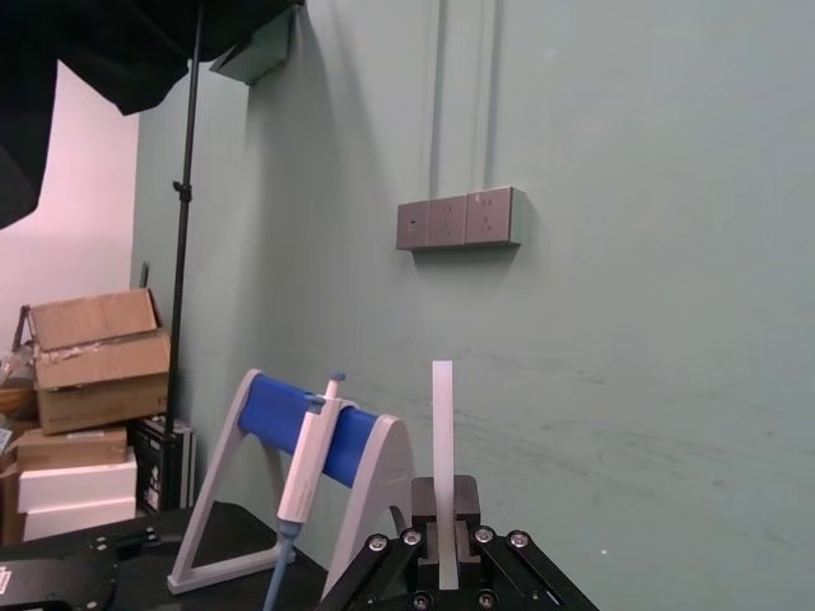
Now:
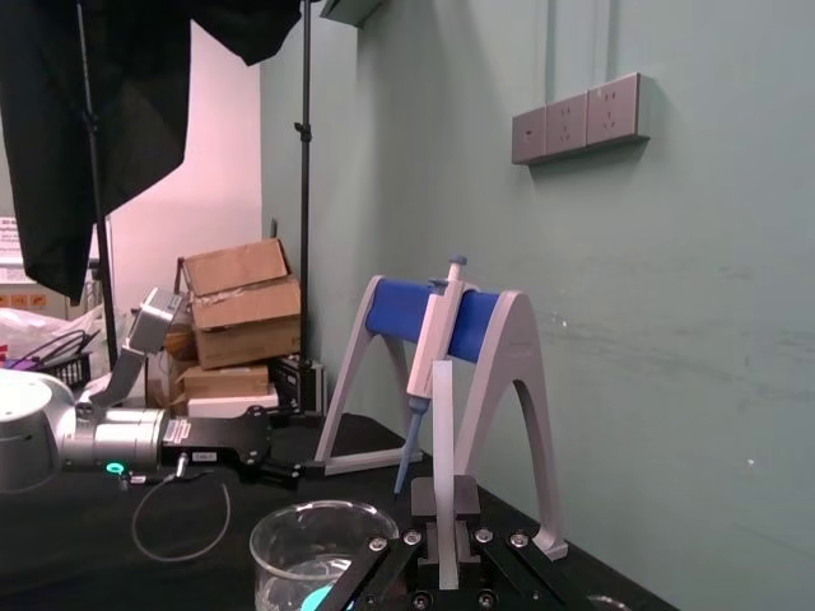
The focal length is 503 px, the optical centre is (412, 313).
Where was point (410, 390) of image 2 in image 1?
[282, 513]
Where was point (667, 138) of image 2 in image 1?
[535, 247]
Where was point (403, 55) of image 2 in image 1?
[294, 123]
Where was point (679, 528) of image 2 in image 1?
out of view
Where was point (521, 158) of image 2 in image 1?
[405, 245]
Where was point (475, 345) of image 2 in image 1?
[351, 469]
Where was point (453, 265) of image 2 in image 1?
[332, 382]
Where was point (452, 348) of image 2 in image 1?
[327, 467]
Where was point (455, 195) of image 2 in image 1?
[340, 269]
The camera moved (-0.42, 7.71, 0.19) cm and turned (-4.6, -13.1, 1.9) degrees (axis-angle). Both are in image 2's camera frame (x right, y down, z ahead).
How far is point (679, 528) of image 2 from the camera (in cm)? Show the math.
Match in image 1: out of view, so can't triangulate
Estimated depth ≈ 70.9 cm
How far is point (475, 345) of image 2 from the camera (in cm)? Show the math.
Match in image 1: (351, 469)
Lens distortion: small
Without the rotation = (351, 469) rotated by (4.6, 13.1, -1.9) degrees = (471, 426)
Shift in y = 426 − 345 = 81 px
Pixels from centre = 426 − 313 = 113 px
Depth = (focal length × move down − pixels from centre × move ahead) ÷ shift = (503 × 7.71 − 113 × 0.19) ÷ 81 = (3878.13 − 21.47) ÷ 81 = 3856.66 ÷ 81 = 47.6 cm
